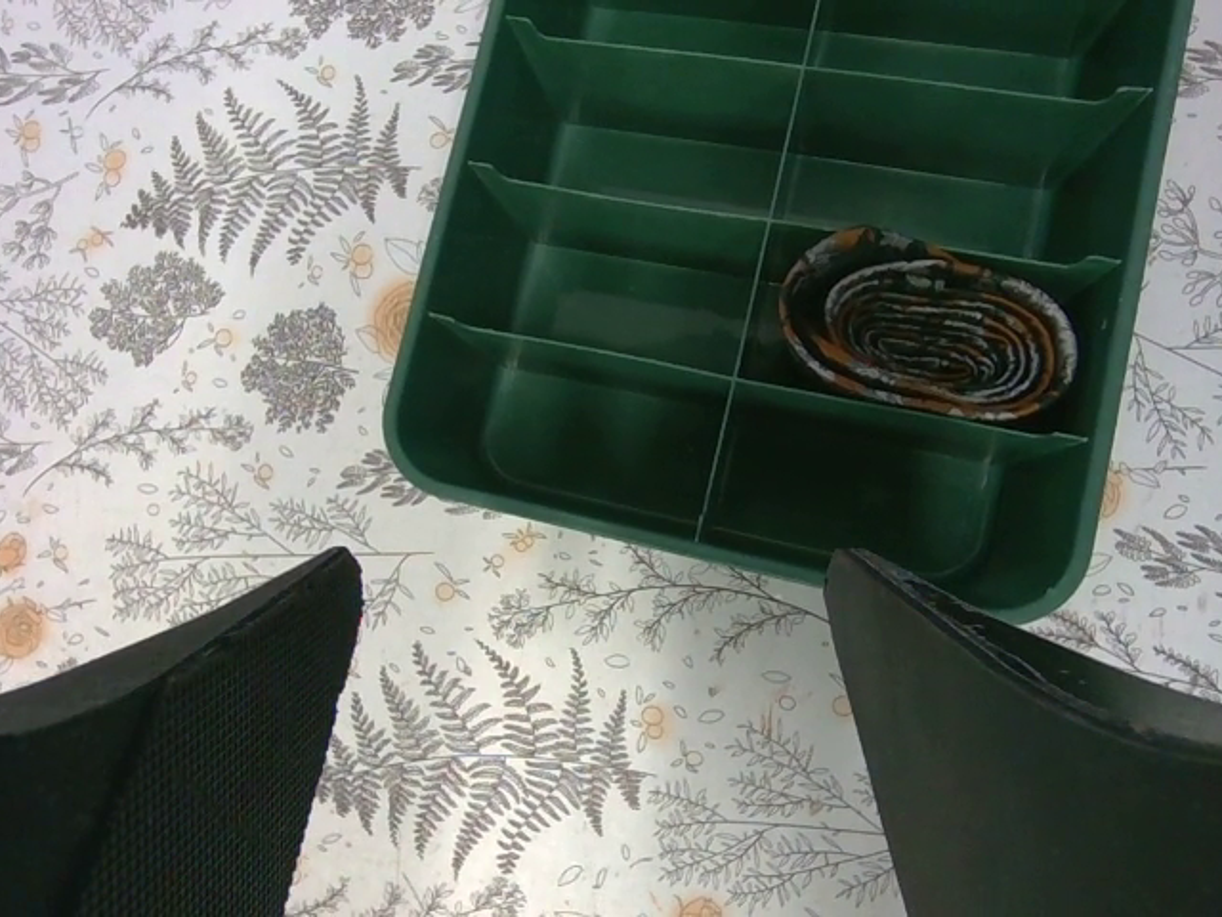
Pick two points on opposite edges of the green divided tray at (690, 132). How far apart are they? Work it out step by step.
Actual size ~ 23.4 cm
Edges: (445, 184), (1133, 316)
Apparent size = sqrt((1133 - 445)**2 + (316 - 184)**2) = 701 px
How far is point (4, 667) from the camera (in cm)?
40.6
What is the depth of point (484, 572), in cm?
36.9
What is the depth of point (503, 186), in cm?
31.8
